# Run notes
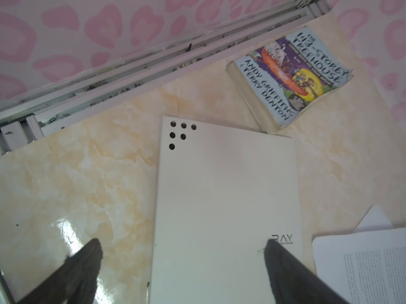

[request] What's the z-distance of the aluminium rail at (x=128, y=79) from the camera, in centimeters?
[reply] The aluminium rail at (x=128, y=79) lies at roughly 25.7cm from the camera.
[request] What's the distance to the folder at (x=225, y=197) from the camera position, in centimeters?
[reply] Along the camera's viewing axis, the folder at (x=225, y=197) is 25.8cm out.
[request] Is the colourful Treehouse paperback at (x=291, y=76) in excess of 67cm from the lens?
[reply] nope
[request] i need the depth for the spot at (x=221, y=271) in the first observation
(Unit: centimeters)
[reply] The spot at (x=221, y=271) in the first observation is at a depth of 23.7cm.
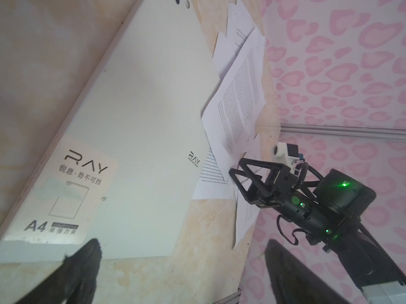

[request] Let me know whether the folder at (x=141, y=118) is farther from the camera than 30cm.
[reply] nope
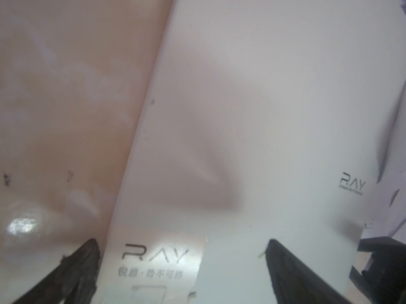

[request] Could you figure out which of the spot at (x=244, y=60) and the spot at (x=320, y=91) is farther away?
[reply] Between the spot at (x=244, y=60) and the spot at (x=320, y=91), the more distant from the lens is the spot at (x=320, y=91).
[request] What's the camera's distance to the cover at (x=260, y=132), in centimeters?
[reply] From where the picture was taken, the cover at (x=260, y=132) is about 11.6cm away.
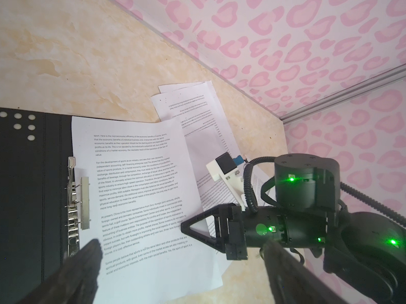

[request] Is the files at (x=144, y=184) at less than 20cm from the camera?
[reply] nope
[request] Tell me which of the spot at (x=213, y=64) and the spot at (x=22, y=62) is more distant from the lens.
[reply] Of the spot at (x=213, y=64) and the spot at (x=22, y=62), the more distant from the viewpoint is the spot at (x=213, y=64).
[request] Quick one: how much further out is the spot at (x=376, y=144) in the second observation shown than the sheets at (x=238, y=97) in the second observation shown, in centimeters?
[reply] Taking the sheets at (x=238, y=97) in the second observation shown as the reference, the spot at (x=376, y=144) in the second observation shown is farther away by 34.5cm.
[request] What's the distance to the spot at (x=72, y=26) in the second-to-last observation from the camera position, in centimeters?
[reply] Seen from the camera, the spot at (x=72, y=26) in the second-to-last observation lies at a depth of 7.4cm.
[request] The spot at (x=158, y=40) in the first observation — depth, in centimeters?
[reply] The spot at (x=158, y=40) in the first observation has a depth from the camera of 29.8cm.
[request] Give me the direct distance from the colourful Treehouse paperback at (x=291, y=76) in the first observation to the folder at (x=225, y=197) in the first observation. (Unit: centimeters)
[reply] In the real scene, the colourful Treehouse paperback at (x=291, y=76) in the first observation and the folder at (x=225, y=197) in the first observation are separated by 22.2cm, point to point.
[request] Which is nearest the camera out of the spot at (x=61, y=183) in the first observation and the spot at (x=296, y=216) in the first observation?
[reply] Of the two, the spot at (x=61, y=183) in the first observation and the spot at (x=296, y=216) in the first observation, the one nearest the camera is the spot at (x=61, y=183) in the first observation.
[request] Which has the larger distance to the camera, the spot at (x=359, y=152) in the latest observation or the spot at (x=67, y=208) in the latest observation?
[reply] Out of the spot at (x=359, y=152) in the latest observation and the spot at (x=67, y=208) in the latest observation, the one further from the camera is the spot at (x=359, y=152) in the latest observation.
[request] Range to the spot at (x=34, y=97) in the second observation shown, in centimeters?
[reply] The range from the camera to the spot at (x=34, y=97) in the second observation shown is 11.5cm.
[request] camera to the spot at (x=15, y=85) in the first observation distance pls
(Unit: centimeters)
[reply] The camera is separated from the spot at (x=15, y=85) in the first observation by 20.0cm.
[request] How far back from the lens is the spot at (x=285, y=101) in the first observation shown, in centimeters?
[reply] The camera is separated from the spot at (x=285, y=101) in the first observation shown by 29.1cm.
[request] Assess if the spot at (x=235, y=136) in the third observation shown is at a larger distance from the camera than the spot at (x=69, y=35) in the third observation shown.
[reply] yep
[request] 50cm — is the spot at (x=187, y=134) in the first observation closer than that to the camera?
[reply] yep
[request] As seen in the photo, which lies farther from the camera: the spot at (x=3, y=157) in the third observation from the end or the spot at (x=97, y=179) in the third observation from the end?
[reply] Comparing how far the spot at (x=3, y=157) in the third observation from the end and the spot at (x=97, y=179) in the third observation from the end are from the camera, the farther is the spot at (x=97, y=179) in the third observation from the end.
